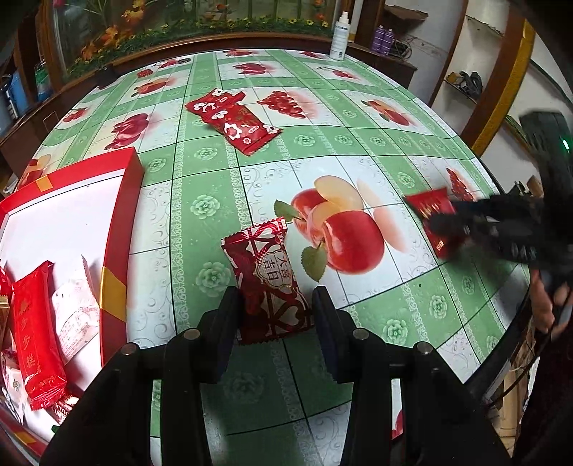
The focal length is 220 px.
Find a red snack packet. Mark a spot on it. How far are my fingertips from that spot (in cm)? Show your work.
Where the fingertips would meet: pixel (275, 292), depth: about 13.1 cm
Red snack packet: pixel (277, 309), depth: about 10.7 cm
Forward = object depth - fingertip depth = 10.7 - 13.1 = -2.4 cm
Right of the fingertips: about 0.1 cm
Down from the fingertips: about 0.3 cm
Total distance = sqrt(forward^2 + right^2 + down^2) = sqrt((-2.4)^2 + 0.1^2 + 0.3^2) = 2.4 cm
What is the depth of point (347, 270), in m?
0.142
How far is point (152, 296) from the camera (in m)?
0.121
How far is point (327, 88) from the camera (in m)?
0.323
